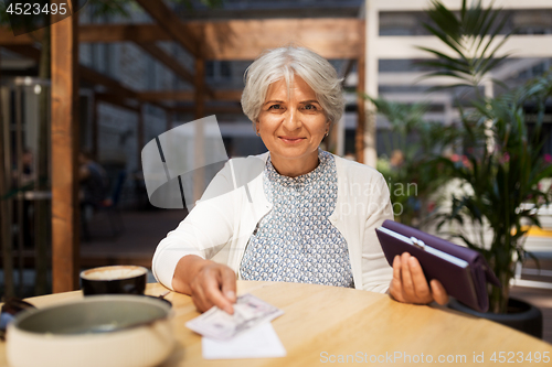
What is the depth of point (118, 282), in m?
0.702
